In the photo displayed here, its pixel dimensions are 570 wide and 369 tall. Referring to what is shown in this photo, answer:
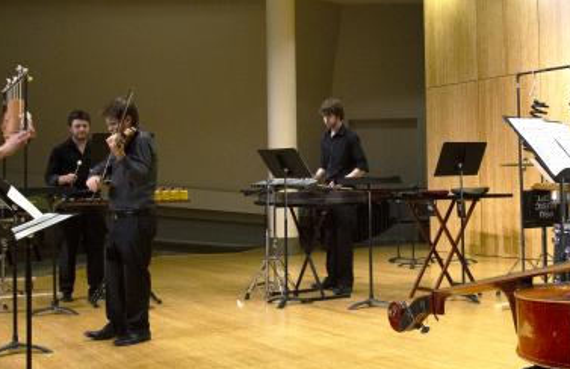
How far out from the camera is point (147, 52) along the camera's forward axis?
11812mm

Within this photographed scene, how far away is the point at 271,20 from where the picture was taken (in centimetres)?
1062

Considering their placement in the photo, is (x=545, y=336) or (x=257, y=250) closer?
(x=545, y=336)

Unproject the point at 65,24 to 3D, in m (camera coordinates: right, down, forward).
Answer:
(-2.84, -2.09, 11.43)

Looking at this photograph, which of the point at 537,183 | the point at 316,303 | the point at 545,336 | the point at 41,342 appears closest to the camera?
the point at 545,336

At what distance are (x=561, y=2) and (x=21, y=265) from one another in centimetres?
672

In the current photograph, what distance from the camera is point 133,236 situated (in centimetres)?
510

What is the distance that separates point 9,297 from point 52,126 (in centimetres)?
504

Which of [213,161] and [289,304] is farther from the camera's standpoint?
[213,161]

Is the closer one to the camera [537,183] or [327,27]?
[537,183]

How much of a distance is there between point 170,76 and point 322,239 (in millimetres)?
5233

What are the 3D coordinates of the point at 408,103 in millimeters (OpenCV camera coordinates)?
(1977, -1292, 13373)

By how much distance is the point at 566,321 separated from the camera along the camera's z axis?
1.91 metres

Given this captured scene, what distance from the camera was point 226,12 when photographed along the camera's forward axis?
11.9 meters

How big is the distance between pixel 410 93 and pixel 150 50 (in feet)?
13.6

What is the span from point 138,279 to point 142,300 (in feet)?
0.58

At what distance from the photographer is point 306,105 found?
42.8 feet

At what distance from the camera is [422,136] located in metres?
13.5

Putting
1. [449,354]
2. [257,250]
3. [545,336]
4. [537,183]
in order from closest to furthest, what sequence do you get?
[545,336] → [449,354] → [537,183] → [257,250]

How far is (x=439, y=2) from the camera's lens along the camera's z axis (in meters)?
10.2

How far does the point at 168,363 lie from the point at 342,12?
30.3 feet

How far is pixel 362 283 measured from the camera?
7.81 metres

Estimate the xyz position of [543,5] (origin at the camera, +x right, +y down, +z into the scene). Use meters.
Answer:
(2.74, -1.91, 8.72)
